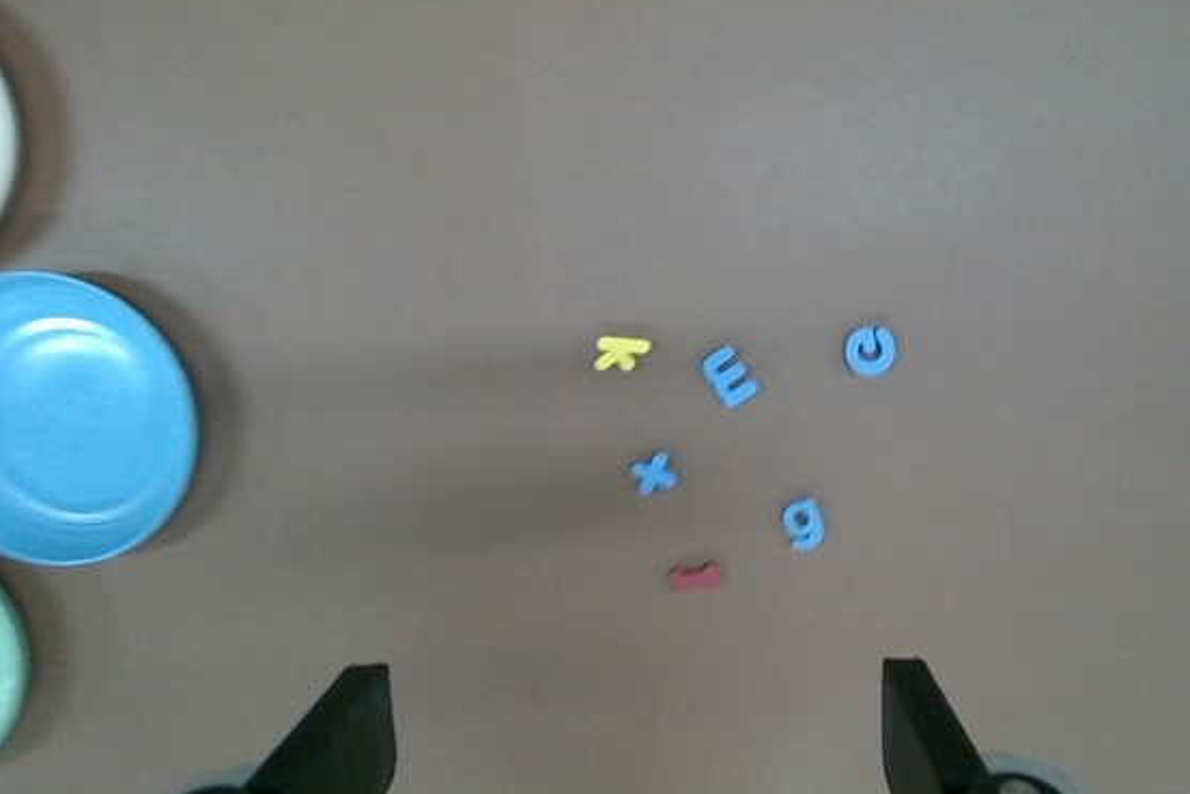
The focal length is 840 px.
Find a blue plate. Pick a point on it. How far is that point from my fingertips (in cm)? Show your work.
Where the fingertips would meet: pixel (636, 676), depth: about 16.4 cm
Blue plate: pixel (95, 401), depth: about 56.3 cm
Forward = object depth - fingertip depth = 56.3 - 16.4 = 39.9 cm
Right of the fingertips: about -39.5 cm
Down from the fingertips: about -4.1 cm
Total distance = sqrt(forward^2 + right^2 + down^2) = sqrt(39.9^2 + (-39.5)^2 + (-4.1)^2) = 56.3 cm
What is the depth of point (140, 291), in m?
0.56
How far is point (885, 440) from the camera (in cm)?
55.4
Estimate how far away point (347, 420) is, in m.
0.56
